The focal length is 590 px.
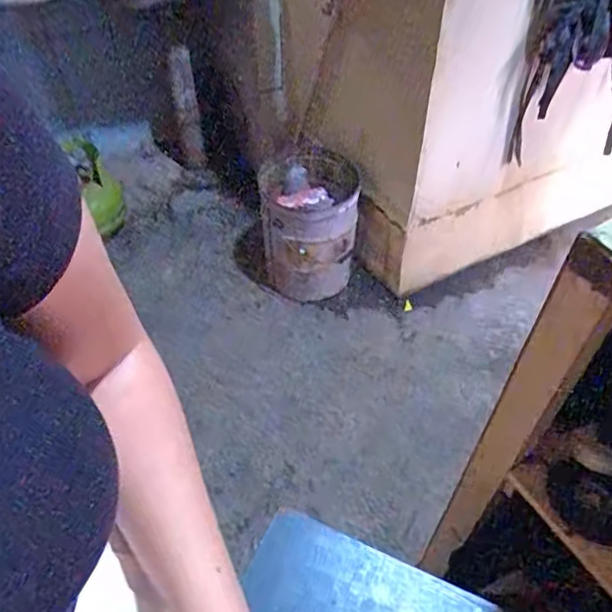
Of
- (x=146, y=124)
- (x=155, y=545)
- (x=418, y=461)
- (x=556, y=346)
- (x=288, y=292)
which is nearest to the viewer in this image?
(x=155, y=545)

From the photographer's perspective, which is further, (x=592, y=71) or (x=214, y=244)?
(x=214, y=244)

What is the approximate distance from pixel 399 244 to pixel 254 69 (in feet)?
2.095

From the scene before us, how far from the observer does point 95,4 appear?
4.848ft

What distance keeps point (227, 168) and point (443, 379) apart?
0.919 m

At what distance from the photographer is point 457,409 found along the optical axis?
4.934 feet

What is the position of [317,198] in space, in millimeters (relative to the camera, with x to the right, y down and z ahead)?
(30, -275, 1495)

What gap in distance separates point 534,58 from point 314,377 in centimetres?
89.4

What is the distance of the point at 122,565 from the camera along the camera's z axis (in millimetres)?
398

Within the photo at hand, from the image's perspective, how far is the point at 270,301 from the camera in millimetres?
1683

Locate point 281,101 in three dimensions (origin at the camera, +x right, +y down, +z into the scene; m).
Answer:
(-0.067, -0.569, 1.633)

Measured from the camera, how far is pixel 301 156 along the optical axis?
1.574 metres

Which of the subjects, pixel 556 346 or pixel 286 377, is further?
pixel 286 377

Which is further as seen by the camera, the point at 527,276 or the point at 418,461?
the point at 527,276

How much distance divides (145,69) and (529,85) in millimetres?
1120

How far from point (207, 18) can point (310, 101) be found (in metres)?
0.409

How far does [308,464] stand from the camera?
1.426 metres

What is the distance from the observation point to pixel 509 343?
1591mm

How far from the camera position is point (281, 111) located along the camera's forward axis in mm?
1636

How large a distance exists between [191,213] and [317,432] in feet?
2.856

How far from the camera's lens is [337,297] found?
1.633 meters

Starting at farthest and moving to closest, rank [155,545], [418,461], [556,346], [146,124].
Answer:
[146,124] > [418,461] > [556,346] > [155,545]

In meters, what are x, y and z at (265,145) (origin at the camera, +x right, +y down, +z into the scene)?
(-0.116, -0.455, 1.661)
